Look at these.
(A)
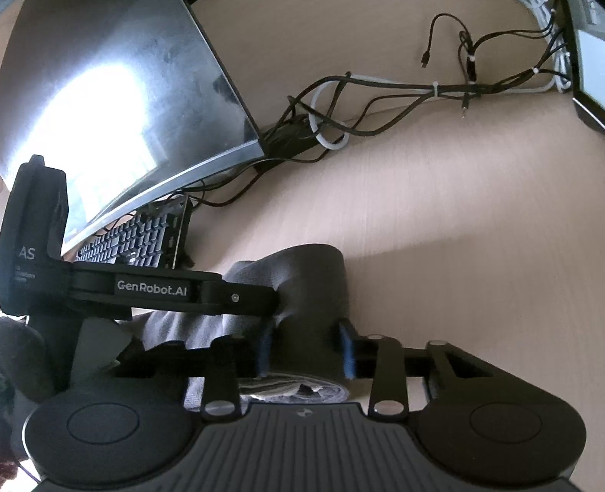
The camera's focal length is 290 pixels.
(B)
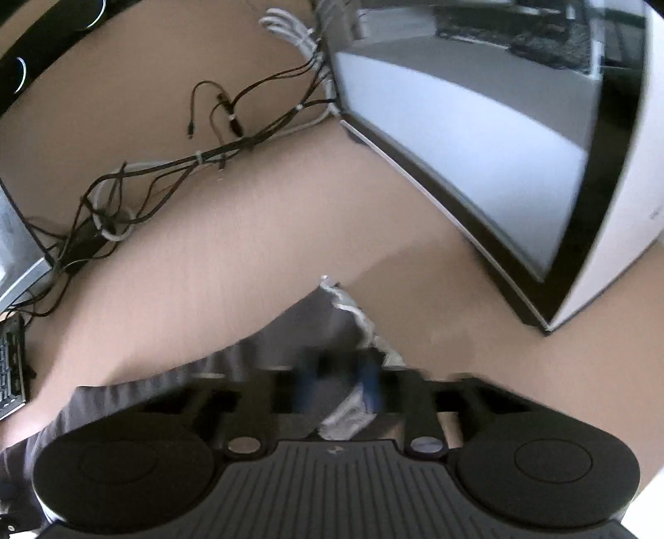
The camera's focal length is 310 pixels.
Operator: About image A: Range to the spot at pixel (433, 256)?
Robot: 21.5 centimetres
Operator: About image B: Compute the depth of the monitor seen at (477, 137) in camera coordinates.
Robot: 14.9 centimetres
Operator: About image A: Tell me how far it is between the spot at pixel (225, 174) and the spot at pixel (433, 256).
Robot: 37.3 centimetres
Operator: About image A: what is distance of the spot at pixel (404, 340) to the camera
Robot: 18.4 centimetres
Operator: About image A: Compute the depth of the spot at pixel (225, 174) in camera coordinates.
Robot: 47.2 centimetres
